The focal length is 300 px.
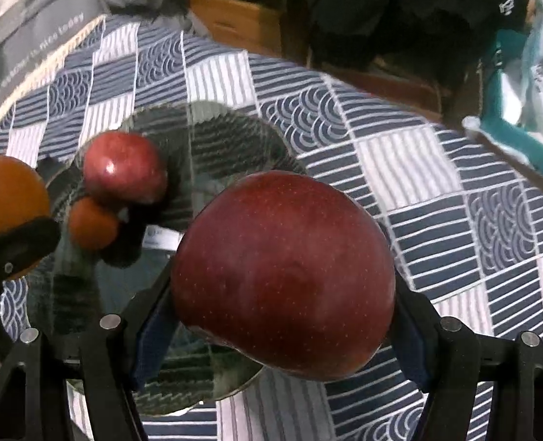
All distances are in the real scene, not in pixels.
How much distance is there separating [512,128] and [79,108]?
0.550 m

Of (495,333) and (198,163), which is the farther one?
(198,163)

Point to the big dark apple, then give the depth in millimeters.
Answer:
(283,274), 78 millimeters

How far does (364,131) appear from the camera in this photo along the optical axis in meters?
0.241

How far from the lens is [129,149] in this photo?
213 millimetres

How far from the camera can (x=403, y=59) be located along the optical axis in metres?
0.557

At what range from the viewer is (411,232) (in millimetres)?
204

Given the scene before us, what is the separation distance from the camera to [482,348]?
65 mm

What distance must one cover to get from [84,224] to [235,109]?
176 millimetres

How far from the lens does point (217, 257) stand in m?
0.085

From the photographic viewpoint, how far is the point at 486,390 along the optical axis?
0.547 ft

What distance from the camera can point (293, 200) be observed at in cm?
9.1

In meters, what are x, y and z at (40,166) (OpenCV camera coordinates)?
(-0.275, -0.055, 0.277)

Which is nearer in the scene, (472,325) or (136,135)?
(472,325)

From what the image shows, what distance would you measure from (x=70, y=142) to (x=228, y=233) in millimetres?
328

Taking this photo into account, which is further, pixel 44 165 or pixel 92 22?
pixel 92 22

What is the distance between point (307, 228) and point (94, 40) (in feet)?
1.594

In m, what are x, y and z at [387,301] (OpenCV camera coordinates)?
(0.035, 0.025, 0.085)

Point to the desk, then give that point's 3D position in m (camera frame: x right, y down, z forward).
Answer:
(512, 211), at (0.210, -0.001, 0.202)
